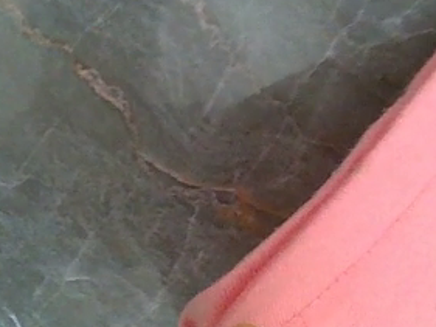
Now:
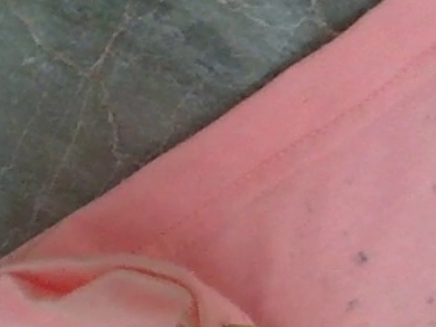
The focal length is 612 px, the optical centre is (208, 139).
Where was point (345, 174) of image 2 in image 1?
out of view
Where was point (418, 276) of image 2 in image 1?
out of view
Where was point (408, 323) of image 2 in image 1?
out of view
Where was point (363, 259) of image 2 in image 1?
out of view
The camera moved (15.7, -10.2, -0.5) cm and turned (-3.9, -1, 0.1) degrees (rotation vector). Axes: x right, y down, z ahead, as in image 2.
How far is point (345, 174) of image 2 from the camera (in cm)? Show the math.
Same point in image 1: out of view, so can't triangulate
Depth by eye ≈ 15.3 cm
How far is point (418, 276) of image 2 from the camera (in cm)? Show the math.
Same point in image 1: out of view, so can't triangulate
Depth by eye ≈ 16.6 cm
